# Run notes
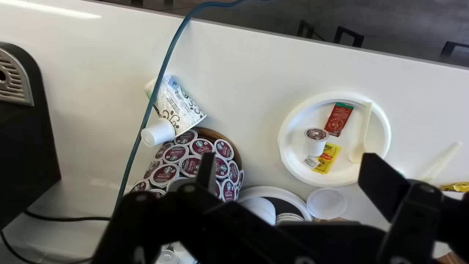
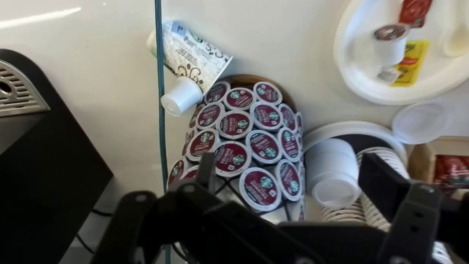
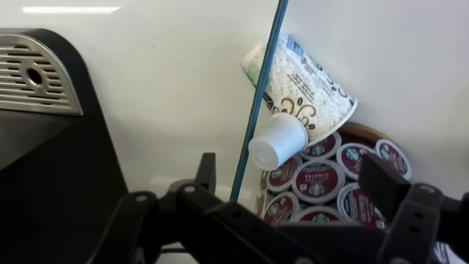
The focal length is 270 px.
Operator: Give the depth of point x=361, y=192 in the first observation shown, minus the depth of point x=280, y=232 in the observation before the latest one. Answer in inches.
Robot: 21.8 in
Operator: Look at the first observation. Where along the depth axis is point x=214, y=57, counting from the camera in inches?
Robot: approximately 20.8 in
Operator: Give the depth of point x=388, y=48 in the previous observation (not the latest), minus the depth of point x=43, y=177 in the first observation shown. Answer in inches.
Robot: -11.1 in
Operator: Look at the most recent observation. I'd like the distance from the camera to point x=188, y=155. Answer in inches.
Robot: approximately 17.7 in
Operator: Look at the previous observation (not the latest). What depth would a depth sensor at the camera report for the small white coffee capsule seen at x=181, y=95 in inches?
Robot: approximately 15.1 in
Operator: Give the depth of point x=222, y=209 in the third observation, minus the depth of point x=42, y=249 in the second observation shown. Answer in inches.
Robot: -15.6 in
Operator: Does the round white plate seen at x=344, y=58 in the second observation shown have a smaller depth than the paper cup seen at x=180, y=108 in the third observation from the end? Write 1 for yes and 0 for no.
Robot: 1
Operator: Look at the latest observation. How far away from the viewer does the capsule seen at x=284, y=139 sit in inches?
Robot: approximately 10.1 in
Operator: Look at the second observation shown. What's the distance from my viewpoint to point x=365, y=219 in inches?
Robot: approximately 18.8 in
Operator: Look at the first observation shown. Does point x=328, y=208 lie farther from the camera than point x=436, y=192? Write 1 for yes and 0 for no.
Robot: 1
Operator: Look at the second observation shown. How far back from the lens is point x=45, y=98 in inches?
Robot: approximately 20.6 in
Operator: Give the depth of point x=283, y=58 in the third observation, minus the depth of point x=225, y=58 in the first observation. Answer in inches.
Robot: -10.3 in
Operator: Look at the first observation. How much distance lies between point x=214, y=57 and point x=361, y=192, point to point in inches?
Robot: approximately 18.0 in
